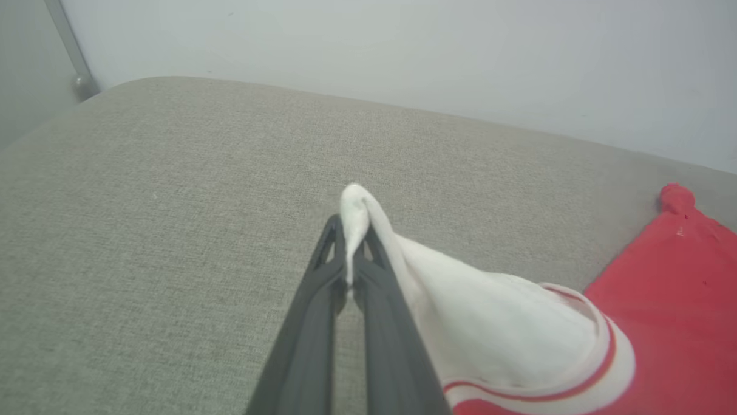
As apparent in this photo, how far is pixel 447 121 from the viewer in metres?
0.395

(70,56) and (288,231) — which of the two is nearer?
(288,231)

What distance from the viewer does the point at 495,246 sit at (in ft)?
0.748

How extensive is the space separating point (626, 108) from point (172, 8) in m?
0.869

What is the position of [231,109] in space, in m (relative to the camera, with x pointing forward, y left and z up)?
(0.338, 0.158, 0.114)

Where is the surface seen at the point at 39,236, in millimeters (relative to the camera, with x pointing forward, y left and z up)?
(186, 220, -19)

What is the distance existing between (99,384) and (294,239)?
0.407ft

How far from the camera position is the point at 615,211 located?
28.6 cm

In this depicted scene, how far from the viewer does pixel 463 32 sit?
499mm

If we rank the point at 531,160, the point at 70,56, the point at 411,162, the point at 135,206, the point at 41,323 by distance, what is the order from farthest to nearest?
the point at 70,56, the point at 531,160, the point at 411,162, the point at 135,206, the point at 41,323

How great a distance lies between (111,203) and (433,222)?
242 millimetres

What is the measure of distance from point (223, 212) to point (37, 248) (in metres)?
0.115

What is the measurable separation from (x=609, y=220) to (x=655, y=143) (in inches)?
20.67

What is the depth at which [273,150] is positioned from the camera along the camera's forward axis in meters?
0.281

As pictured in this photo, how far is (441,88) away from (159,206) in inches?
20.01

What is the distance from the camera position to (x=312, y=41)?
525 mm

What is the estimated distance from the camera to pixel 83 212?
7.99 inches

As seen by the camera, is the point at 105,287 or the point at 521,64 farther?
the point at 521,64

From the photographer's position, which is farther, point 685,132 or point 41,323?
point 685,132

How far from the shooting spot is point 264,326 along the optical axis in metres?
0.167

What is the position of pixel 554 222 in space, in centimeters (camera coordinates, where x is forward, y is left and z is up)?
(25.8, -16.1, -1.2)

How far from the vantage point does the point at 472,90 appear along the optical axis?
563mm

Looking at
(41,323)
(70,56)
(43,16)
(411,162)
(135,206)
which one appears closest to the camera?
(41,323)
